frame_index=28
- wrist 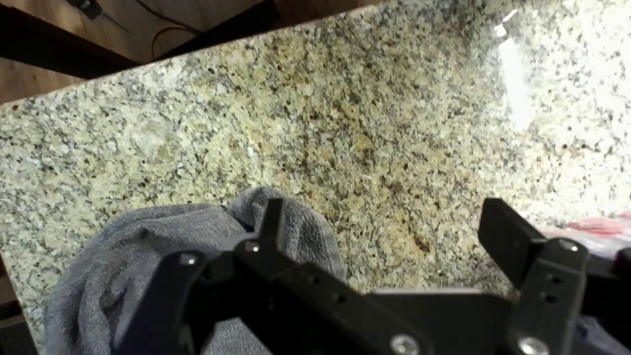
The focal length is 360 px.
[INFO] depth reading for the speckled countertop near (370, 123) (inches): 17.8
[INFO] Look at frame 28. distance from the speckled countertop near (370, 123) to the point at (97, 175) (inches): 13.4
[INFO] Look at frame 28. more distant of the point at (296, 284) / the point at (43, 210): point at (43, 210)
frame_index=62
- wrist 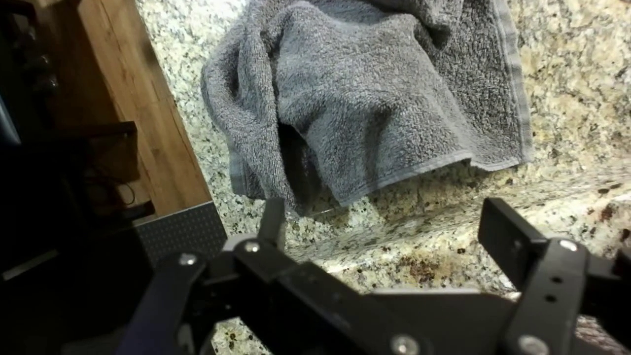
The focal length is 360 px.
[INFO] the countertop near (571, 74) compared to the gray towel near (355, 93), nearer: gray towel
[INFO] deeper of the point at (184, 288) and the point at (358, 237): point at (358, 237)
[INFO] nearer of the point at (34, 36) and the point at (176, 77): point at (176, 77)
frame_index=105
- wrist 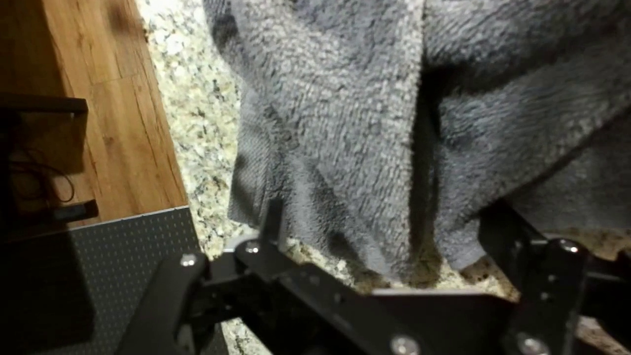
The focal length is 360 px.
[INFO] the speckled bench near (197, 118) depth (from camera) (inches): 9.7
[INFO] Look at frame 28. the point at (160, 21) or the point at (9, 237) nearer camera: point at (9, 237)
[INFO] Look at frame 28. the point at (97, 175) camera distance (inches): 17.4
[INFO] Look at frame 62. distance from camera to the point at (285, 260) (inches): 4.2
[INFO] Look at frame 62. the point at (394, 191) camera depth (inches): 17.5
